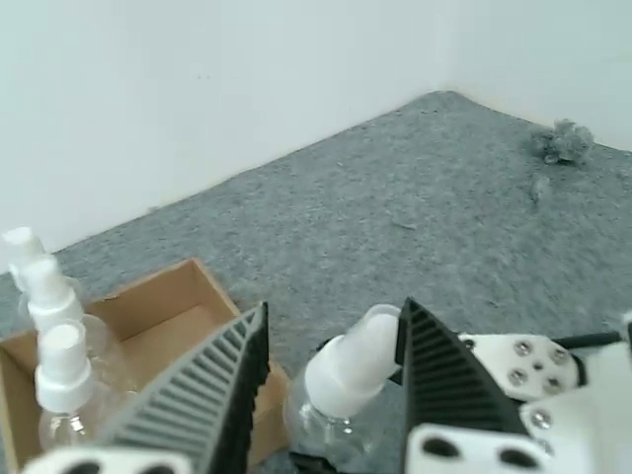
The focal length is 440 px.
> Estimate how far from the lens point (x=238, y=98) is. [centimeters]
Roughly 52.3 cm from the viewpoint.
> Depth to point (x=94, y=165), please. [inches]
Its depth is about 18.3 in.
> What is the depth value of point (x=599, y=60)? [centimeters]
Looks like 52.9 cm.
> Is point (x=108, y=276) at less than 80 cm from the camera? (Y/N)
Y
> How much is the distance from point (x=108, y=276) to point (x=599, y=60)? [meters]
0.590 m or so.
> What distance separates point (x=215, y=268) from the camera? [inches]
It's 15.2 in away.
